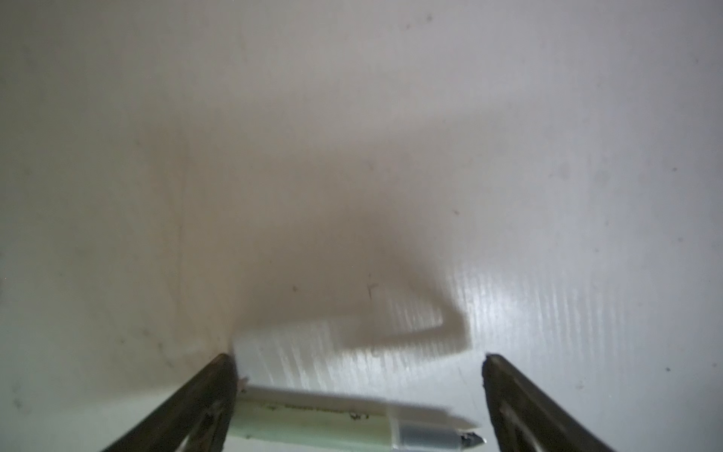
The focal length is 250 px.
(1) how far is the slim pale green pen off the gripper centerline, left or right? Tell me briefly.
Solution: Something like 0.8 cm left.
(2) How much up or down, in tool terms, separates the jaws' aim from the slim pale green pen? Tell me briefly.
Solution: Roughly 3.0 cm down.
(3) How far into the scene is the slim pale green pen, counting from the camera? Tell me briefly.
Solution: Around 10.4 cm.
